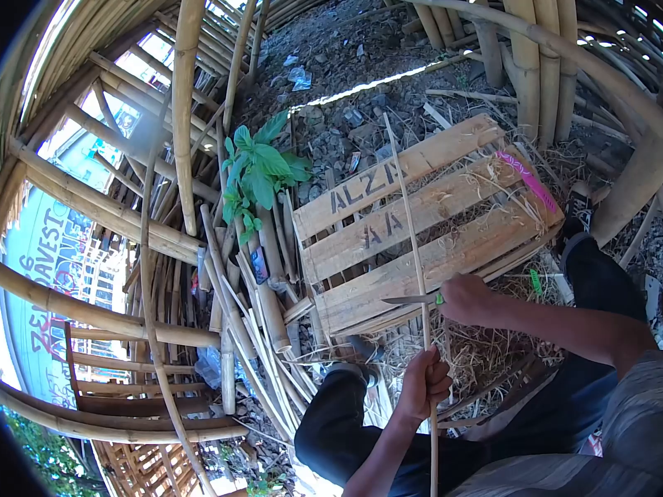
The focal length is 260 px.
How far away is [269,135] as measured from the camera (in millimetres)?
1035

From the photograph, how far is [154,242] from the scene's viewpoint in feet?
3.751

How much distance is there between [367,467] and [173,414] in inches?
37.29

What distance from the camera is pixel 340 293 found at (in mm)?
572

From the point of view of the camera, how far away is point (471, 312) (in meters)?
0.340

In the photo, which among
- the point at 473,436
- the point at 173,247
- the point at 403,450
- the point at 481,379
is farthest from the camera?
the point at 173,247

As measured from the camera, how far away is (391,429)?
0.302m

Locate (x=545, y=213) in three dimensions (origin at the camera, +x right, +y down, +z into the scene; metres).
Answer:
(0.440, -0.071, 0.386)

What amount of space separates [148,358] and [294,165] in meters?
1.349

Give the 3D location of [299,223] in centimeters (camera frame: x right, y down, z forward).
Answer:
(-8.7, -6.7, 67.6)

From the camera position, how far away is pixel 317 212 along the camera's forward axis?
0.658m

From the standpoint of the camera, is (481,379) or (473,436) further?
(481,379)

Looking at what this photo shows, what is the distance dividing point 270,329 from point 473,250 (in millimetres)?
797

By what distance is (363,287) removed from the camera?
544 millimetres

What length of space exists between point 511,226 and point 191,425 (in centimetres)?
142.4

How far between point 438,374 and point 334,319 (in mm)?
282

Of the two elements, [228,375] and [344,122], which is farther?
[344,122]

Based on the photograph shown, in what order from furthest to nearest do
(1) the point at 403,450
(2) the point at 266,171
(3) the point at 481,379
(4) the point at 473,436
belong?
(2) the point at 266,171
(3) the point at 481,379
(4) the point at 473,436
(1) the point at 403,450

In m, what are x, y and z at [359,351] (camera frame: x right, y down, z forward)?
(0.097, 0.376, 0.877)

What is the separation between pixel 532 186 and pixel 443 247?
247 millimetres

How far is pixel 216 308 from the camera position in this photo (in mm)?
1174

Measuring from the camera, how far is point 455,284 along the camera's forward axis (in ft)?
1.230

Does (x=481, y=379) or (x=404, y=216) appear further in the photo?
(x=481, y=379)
